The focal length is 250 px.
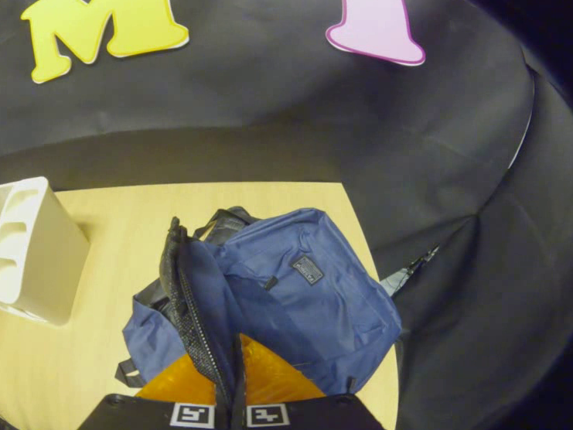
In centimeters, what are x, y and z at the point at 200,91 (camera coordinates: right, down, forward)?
(-12.8, -24.4, 37.1)

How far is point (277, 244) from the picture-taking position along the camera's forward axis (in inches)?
15.48

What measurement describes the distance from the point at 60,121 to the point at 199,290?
55.1 cm

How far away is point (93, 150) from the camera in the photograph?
0.422 m

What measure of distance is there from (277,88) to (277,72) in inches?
1.33

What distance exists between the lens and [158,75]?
335mm

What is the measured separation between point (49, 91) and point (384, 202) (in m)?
0.802

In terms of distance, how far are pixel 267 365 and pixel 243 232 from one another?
0.312m

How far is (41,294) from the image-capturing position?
0.758ft

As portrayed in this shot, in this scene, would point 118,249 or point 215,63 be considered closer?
point 215,63

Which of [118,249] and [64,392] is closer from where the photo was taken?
[64,392]

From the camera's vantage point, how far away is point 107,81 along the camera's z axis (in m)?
0.318

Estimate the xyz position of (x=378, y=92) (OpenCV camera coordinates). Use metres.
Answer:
(0.178, -0.249, 0.388)

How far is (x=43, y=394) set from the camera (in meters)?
0.168

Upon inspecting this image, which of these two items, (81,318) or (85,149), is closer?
(81,318)

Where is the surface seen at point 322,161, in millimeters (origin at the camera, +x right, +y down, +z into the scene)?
(80, -128, 525)

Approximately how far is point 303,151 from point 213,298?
43.5 centimetres

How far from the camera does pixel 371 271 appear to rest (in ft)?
1.542

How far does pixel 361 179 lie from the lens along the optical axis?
55.8cm

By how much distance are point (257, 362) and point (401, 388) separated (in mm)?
747

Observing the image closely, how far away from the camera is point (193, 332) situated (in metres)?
0.095
